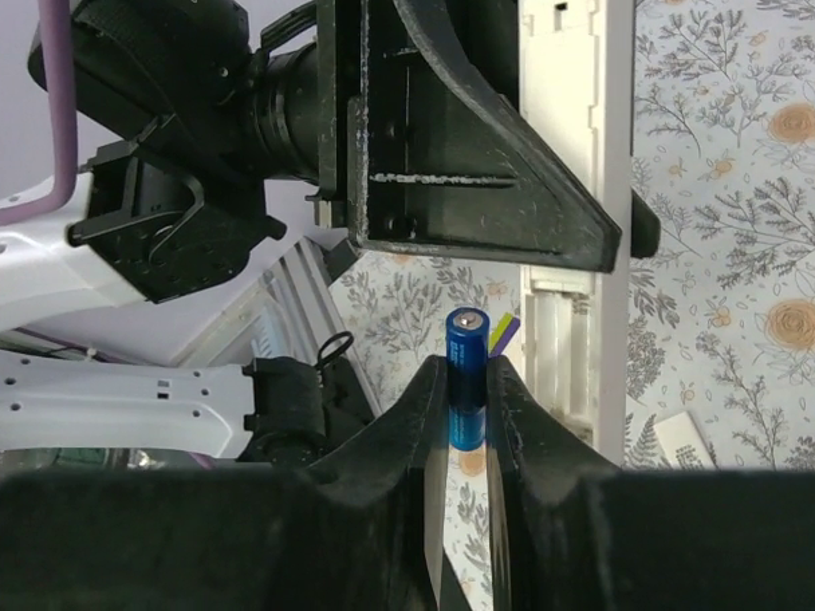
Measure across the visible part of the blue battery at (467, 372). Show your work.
Actual span ≈ 3.7 cm
Endpoints: (467, 308), (467, 450)
Span in pixels = 450 − 308 = 142 px
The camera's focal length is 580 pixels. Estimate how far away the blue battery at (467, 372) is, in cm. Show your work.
Depth = focal length × actual span ÷ span in pixels = 580 × 3.7 ÷ 142 = 15.1 cm
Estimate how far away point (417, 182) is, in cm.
18.5
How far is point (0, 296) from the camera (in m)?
0.28
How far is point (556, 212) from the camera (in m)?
0.16
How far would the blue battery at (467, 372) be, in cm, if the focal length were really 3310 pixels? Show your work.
Depth = focal length × actual span ÷ span in pixels = 3310 × 3.7 ÷ 142 = 86.2 cm
